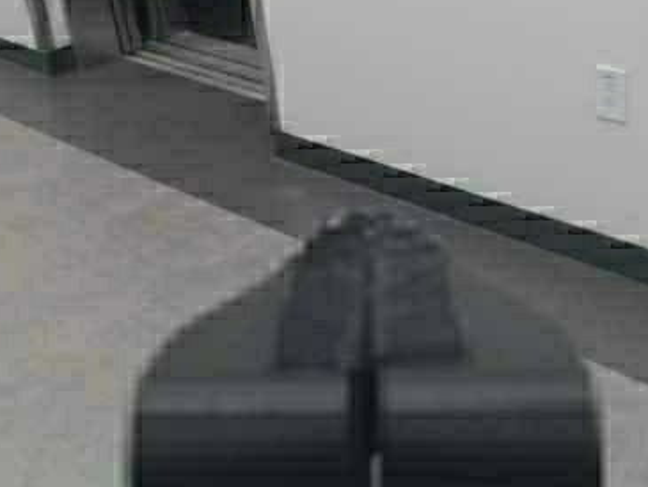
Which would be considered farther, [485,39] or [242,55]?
[242,55]

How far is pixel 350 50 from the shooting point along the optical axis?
264.6 centimetres

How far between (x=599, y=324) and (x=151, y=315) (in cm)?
89.1

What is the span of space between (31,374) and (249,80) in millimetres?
1438

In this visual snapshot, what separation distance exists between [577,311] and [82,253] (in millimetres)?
1122

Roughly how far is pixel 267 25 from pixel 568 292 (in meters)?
1.05

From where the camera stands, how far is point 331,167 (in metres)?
2.85

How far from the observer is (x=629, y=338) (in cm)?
210.4

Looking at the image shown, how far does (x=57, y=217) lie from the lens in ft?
9.22

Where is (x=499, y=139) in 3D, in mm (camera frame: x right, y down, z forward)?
(370, -220, 2412)

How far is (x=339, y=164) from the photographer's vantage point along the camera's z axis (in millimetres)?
2820

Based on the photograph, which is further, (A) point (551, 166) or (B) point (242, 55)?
(B) point (242, 55)

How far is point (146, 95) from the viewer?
11.356 feet

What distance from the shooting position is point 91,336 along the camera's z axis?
7.635ft

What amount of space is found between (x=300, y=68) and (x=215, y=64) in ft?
2.74

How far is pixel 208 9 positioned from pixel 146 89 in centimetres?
69.8

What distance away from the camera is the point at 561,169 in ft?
7.61

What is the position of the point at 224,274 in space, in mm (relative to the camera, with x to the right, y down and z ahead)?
(-210, 65, 2475)

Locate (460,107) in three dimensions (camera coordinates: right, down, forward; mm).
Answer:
(292, -293, 2458)

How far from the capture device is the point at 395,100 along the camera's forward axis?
260.3 centimetres

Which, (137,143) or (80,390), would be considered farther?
(137,143)
